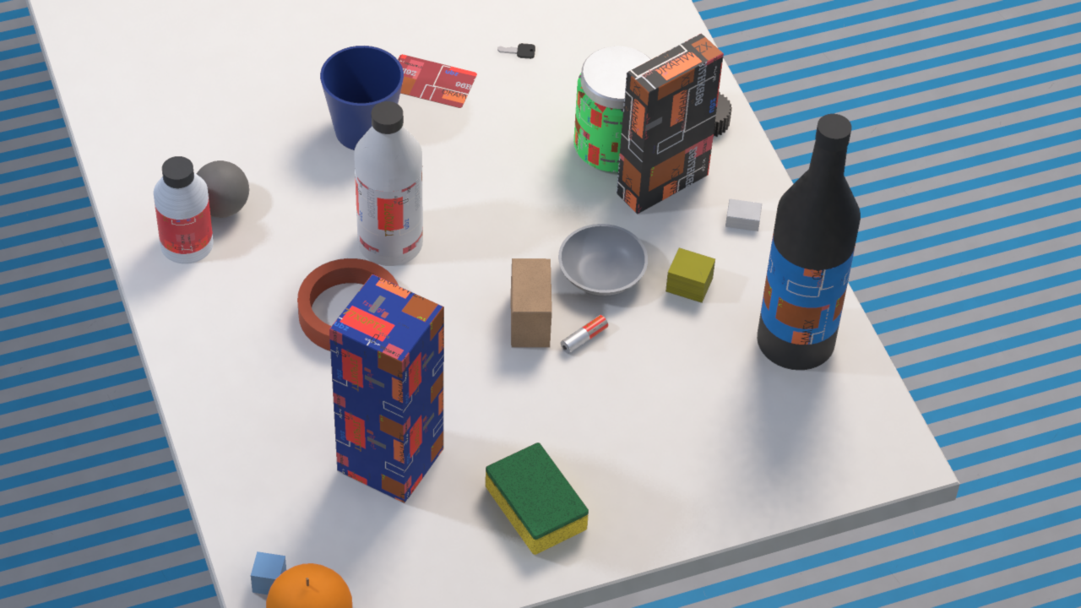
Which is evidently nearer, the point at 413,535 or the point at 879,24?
the point at 413,535

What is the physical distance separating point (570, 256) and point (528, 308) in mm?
120

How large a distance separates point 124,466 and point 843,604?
3.176ft

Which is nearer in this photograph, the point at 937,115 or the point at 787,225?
the point at 787,225

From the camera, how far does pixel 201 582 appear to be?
320.9 centimetres

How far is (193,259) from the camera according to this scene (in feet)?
7.984

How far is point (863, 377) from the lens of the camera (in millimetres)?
2374

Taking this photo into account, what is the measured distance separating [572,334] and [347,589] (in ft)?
1.225

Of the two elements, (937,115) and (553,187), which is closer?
(553,187)

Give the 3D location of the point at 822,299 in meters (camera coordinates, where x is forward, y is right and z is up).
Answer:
(2.295, 0.260, 0.004)

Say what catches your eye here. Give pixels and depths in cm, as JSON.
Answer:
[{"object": "ball", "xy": [225, 187], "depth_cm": 243.3}, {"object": "box", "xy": [530, 302], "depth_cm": 234.8}]

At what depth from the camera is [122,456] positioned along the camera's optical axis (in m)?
3.330

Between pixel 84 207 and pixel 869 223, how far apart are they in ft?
3.746

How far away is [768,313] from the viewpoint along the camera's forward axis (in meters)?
2.342

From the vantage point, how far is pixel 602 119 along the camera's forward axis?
2.466m

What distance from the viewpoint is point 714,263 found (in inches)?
95.27

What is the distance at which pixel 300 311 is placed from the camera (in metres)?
2.373

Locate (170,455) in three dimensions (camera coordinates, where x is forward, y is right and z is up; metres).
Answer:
(3.333, -0.497, -0.203)
